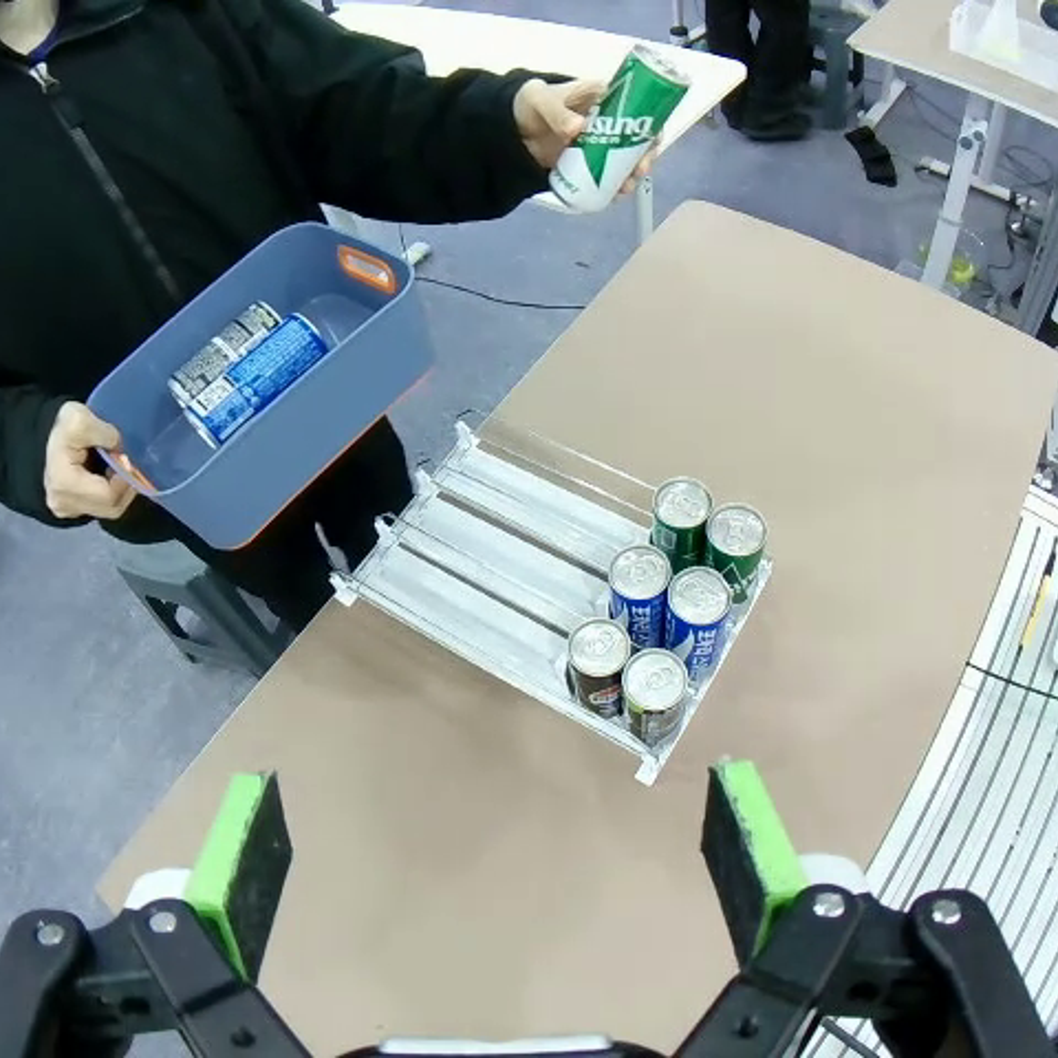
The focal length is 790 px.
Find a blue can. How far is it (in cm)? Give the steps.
Location: (697, 607)
Edges: (667, 624), (729, 629)
Apparent size = sqrt((729 - 667)**2 + (629 - 624)**2) = 62 px
Actual size ~ 5.1 cm
Distance = focal length * actual size / apparent size = 790 * 5.1 / 62 = 65.0 cm
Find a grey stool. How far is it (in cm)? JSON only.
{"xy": [168, 578], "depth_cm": 145.9}
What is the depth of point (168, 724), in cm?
176.0
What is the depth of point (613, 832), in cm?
66.9
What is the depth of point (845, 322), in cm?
92.5
